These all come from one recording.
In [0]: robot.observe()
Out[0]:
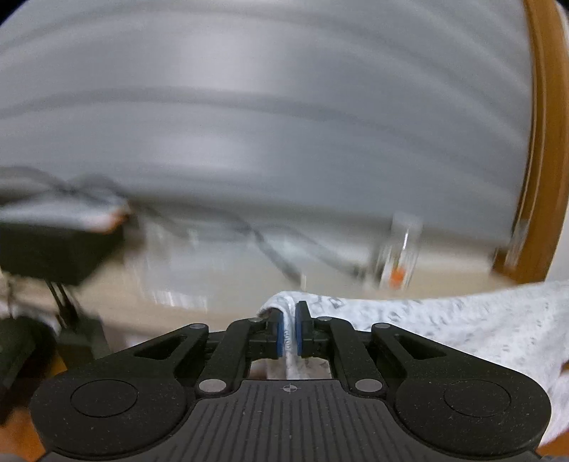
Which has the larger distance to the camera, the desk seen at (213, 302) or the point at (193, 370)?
desk seen at (213, 302)
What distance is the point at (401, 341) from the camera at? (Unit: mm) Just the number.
82
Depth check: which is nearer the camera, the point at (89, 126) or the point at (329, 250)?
point at (89, 126)
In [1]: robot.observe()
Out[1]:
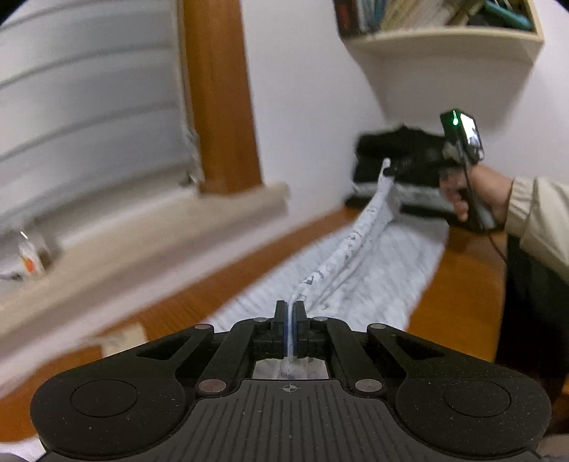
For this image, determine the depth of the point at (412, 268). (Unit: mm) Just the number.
375
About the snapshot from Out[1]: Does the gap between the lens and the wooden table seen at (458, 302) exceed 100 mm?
Yes
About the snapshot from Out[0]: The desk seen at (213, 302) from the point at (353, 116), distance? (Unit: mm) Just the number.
244
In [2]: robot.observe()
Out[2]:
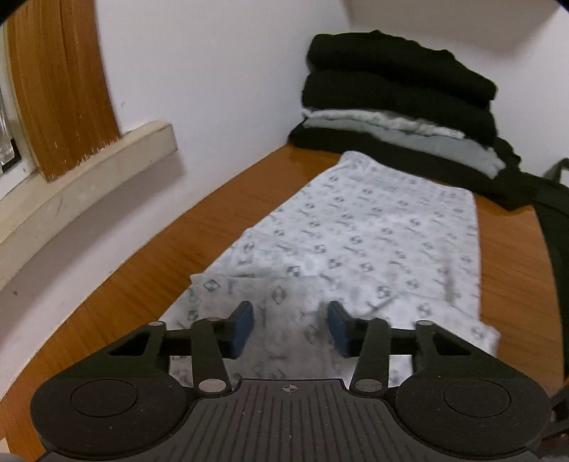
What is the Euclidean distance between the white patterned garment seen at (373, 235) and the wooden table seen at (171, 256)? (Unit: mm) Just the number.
192
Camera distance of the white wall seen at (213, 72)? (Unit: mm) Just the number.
246
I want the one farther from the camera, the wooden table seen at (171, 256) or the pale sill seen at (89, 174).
wooden table
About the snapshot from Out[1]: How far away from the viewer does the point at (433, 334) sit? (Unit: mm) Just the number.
256
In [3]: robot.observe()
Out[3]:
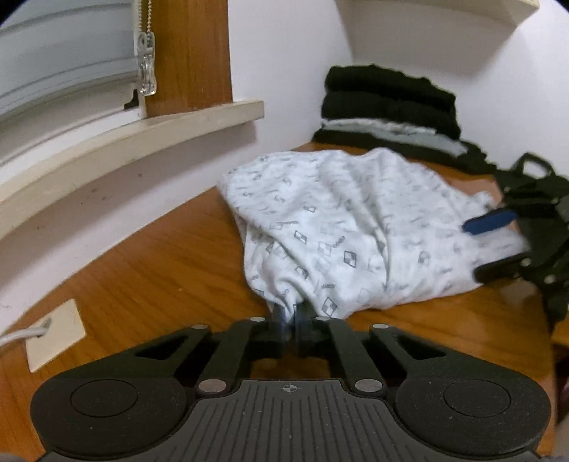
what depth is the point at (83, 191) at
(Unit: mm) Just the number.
211
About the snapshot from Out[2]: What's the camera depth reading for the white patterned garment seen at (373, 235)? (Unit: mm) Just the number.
238
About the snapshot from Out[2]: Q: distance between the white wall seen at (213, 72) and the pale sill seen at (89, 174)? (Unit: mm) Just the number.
182
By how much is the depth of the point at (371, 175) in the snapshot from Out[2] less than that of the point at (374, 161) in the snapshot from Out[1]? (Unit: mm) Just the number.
351
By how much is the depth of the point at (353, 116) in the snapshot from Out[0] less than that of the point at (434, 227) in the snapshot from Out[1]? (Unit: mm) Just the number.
222
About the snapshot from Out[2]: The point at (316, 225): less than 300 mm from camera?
Yes
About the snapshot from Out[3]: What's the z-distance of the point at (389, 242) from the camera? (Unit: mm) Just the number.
200
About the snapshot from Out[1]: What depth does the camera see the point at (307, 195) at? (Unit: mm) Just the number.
603
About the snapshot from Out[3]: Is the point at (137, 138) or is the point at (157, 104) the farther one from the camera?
point at (157, 104)
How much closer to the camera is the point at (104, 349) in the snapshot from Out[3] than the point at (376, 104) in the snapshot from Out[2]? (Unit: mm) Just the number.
211
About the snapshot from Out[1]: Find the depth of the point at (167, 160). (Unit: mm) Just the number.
418
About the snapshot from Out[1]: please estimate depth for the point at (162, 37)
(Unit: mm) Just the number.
334
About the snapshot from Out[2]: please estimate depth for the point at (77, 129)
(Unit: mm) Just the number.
140
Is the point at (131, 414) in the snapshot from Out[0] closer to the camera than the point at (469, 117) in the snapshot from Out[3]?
Yes
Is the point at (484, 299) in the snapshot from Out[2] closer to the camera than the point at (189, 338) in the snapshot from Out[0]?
No
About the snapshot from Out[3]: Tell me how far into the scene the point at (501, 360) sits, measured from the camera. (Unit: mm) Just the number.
136
